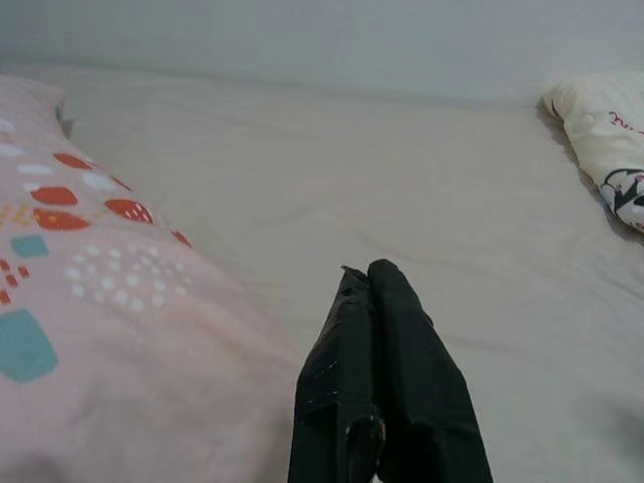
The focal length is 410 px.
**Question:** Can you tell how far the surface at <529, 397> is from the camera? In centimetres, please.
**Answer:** approximately 34.9 cm

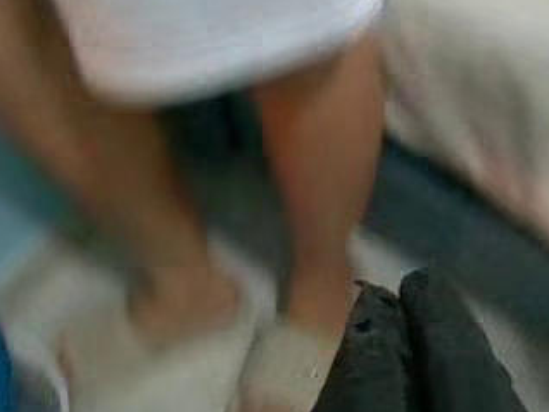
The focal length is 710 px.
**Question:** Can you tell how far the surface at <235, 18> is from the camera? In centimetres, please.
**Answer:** approximately 39.4 cm

